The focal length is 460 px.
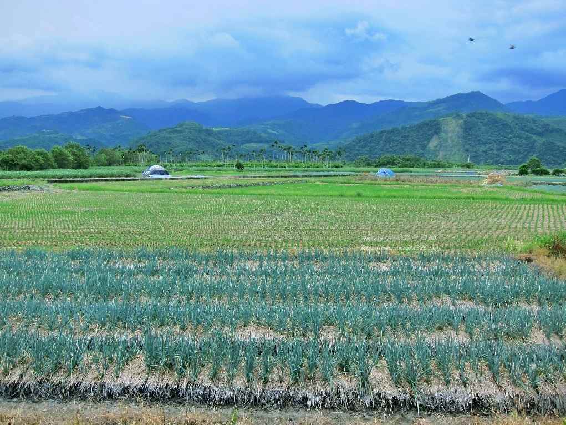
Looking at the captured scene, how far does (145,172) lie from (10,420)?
6398cm

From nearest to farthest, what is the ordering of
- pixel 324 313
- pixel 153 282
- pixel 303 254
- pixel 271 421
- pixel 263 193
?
pixel 271 421 → pixel 324 313 → pixel 153 282 → pixel 303 254 → pixel 263 193

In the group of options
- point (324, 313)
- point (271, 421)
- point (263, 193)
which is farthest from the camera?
point (263, 193)

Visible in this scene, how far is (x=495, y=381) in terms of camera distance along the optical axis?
17.4 ft

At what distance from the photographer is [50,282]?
29.3ft

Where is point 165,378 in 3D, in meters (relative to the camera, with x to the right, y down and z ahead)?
(-1.38, 1.94, 5.36)

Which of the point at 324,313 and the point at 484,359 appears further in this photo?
the point at 324,313

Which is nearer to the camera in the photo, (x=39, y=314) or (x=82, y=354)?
(x=82, y=354)

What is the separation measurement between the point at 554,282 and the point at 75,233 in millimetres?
16050

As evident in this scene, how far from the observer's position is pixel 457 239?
55.0 ft

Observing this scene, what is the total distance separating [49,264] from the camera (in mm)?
10719

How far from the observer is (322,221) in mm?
21547

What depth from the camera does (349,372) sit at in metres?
5.44

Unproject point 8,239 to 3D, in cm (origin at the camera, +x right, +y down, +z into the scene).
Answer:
(-984, 96, 1642)

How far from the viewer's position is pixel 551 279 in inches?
374

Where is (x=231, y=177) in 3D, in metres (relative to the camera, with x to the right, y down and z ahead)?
(-6.60, -4.49, 59.28)

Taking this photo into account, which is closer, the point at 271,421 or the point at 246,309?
the point at 271,421

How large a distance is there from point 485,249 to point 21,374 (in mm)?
13235

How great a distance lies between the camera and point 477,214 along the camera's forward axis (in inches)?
982

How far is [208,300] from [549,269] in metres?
8.01

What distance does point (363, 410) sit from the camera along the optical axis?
5207 millimetres

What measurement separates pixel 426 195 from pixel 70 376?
3414cm

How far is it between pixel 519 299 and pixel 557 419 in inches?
159
